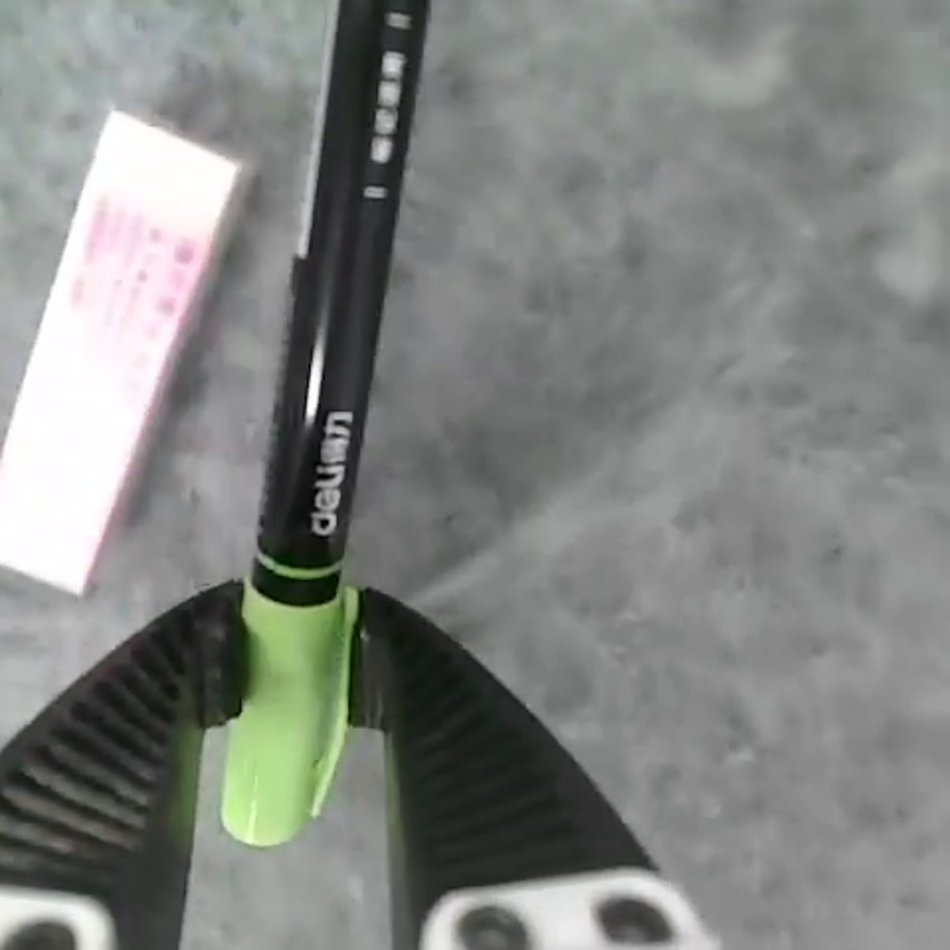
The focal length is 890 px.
How wide should I open the fingers to get around the pink eraser (inches)? Use a full sentence.
Answer: From the image, the width of the pink eraser is estimated at 0.7 inches.
Could you estimate how far the pink eraser is from the camera (inches)? Use a full sentence.
Answer: The camera's distance to the pink eraser comes out to 4.4 inches.
What's the spatial distance between the pink eraser located at (111, 345) and the black pen located at (349, 260) (inches)? Use a full sentence.
Answer: Taking depth into account, the pink eraser and the black pen are 1.3 inches apart.
Looking at this picture, how long is the pink eraser (inches)? Use a full sentence.
Answer: Tip to tip, the pink eraser measures about 2.4 inches.
